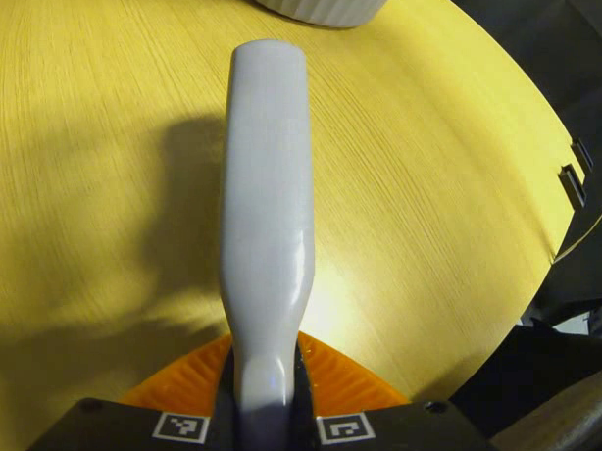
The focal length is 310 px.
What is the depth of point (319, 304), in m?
0.16
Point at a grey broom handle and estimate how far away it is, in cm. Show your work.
Pixel: (267, 199)
Edge pixels: (222, 290), (310, 290)
Apparent size = 310 − 222 = 88 px
True size ≈ 2.7 cm
Distance = focal length × true size ÷ apparent size = 310 × 2.7 ÷ 88 = 9.5 cm
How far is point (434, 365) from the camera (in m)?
0.16
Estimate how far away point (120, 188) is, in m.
0.16
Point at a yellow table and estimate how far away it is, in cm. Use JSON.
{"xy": [31, 179], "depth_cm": 14.6}
